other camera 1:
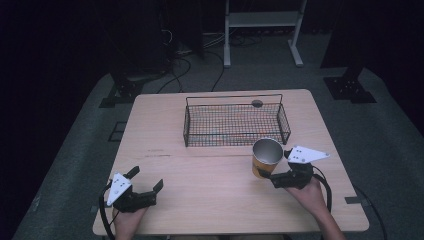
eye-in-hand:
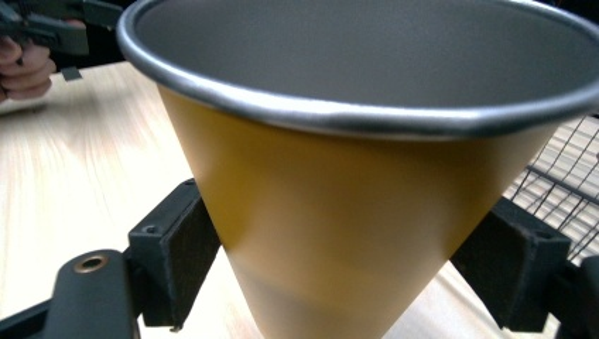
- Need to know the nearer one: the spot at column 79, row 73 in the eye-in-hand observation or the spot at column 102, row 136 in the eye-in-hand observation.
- Should be the spot at column 102, row 136 in the eye-in-hand observation.
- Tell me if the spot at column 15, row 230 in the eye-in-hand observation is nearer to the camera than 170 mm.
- nope
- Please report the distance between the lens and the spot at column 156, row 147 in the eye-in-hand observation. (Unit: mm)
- Its depth is about 312 mm.
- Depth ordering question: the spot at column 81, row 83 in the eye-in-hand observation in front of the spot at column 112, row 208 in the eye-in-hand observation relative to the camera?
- nope
